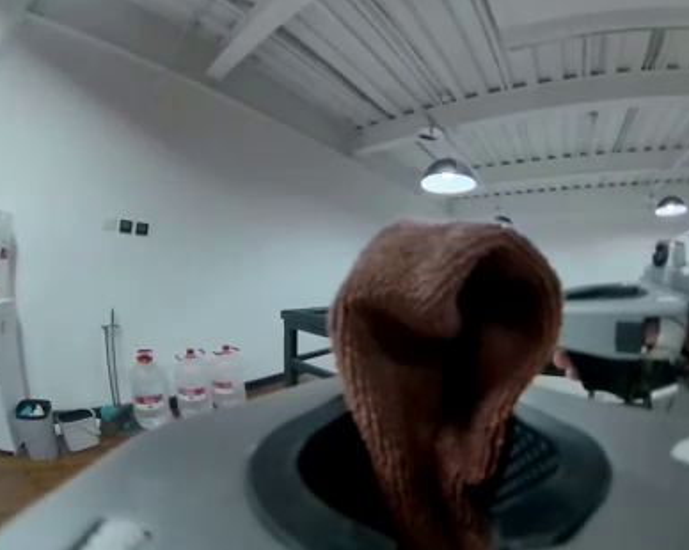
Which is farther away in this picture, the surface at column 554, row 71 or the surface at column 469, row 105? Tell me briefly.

That would be the surface at column 469, row 105.

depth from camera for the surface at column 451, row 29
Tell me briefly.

Looks like 1.25m.

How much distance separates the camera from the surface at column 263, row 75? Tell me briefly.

1.98m or so.

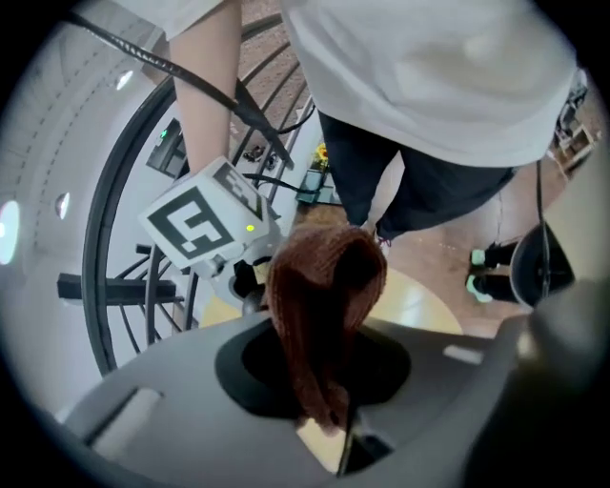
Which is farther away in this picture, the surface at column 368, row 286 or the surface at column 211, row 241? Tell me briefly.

That would be the surface at column 211, row 241.

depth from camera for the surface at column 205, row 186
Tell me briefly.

Looks like 0.07m.

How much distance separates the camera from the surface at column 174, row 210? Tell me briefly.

0.07m or so.

